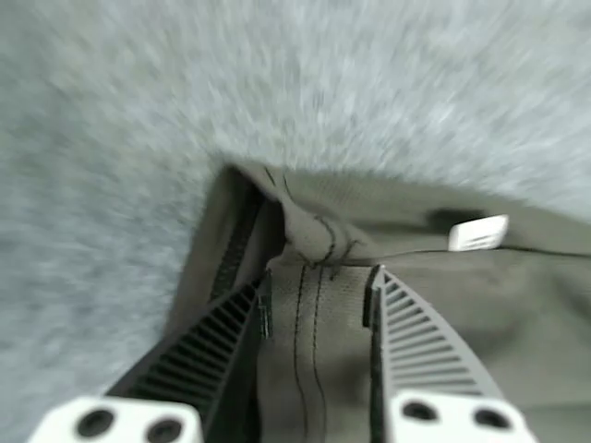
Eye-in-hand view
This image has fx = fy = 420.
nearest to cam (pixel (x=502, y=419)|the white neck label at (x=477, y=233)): pixel (x=502, y=419)
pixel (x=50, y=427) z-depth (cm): 6.8
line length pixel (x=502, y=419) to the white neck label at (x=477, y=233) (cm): 9.9
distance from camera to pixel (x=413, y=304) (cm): 10.9
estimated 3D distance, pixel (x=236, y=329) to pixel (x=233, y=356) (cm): 1.2
